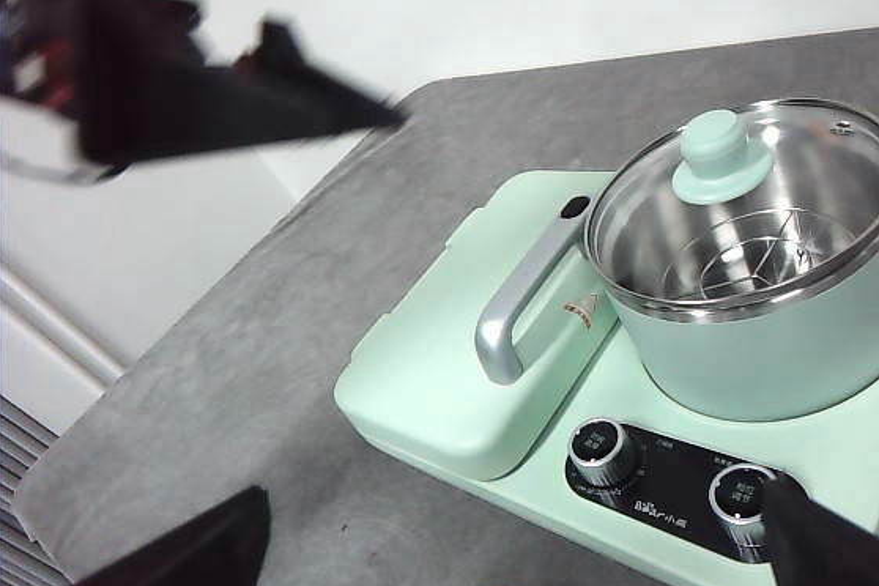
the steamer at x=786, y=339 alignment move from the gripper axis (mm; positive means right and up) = 125, -48
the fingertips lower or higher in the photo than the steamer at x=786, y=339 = lower
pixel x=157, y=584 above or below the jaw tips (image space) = below
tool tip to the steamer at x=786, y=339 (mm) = 241
